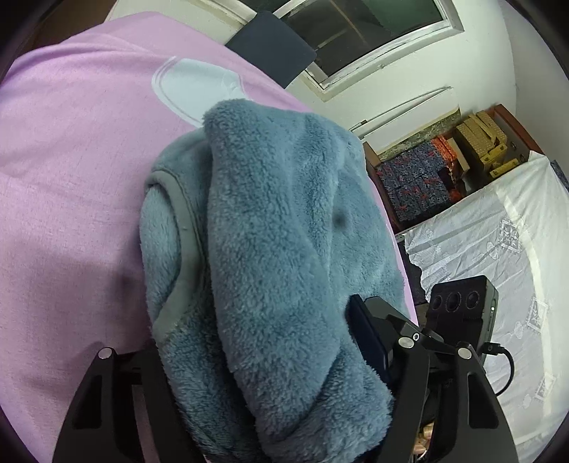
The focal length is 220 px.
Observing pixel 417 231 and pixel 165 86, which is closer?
pixel 165 86

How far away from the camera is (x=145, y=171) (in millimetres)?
109

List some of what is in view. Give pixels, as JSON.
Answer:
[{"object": "white lace cover", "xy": [498, 249]}, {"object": "pink bedspread", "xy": [71, 160]}]

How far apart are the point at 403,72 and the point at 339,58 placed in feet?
1.291

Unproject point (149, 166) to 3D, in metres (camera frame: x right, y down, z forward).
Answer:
(-0.084, -0.047, 0.112)

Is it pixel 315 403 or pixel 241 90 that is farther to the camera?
pixel 241 90

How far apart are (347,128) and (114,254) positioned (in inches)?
57.98

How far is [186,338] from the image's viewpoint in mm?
56

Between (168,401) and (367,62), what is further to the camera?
(367,62)

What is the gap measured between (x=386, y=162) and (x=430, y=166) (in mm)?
343

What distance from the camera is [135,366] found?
2.26 inches

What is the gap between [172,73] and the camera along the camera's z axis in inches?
5.83

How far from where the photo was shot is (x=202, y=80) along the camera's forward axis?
0.183 metres

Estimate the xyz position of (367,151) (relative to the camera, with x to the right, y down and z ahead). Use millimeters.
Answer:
(567, -620, 1347)

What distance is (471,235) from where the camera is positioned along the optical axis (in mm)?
784

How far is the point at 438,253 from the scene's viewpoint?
0.901m

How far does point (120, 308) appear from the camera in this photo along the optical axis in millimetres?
76

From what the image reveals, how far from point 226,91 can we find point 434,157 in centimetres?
150.3
